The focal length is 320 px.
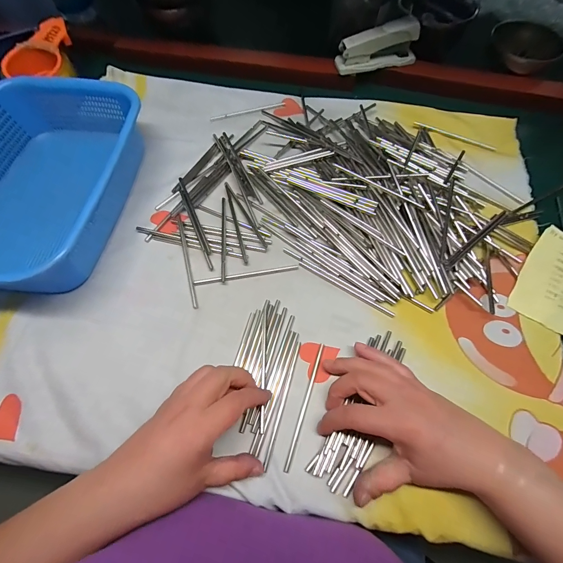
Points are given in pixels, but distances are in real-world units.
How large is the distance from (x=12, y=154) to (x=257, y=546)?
544mm

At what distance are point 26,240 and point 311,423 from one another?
456 millimetres

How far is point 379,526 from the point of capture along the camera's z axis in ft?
0.86

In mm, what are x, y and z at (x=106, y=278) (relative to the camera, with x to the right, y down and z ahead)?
(-199, -4, 358)

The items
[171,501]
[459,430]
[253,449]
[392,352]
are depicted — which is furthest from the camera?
[392,352]

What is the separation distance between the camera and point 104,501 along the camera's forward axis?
0.22m

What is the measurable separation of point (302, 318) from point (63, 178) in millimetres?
417

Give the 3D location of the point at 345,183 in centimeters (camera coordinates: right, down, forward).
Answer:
(8.3, -12.7, 40.8)

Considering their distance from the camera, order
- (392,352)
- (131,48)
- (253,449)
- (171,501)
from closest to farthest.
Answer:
(171,501) → (253,449) → (392,352) → (131,48)

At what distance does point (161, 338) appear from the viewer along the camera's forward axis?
1.096 feet

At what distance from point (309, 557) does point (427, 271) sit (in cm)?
28.6

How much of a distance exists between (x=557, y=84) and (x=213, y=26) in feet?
1.88

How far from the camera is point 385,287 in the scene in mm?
350

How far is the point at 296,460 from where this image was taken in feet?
0.93

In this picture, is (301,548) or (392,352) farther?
(392,352)

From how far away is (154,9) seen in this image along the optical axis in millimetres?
542

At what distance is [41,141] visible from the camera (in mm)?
453

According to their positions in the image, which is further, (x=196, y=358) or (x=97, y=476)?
(x=196, y=358)

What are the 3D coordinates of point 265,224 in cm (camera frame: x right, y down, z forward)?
(-2.0, -7.1, 39.4)

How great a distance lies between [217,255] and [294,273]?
95mm

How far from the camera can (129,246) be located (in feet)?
1.24

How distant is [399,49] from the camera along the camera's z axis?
0.48 meters
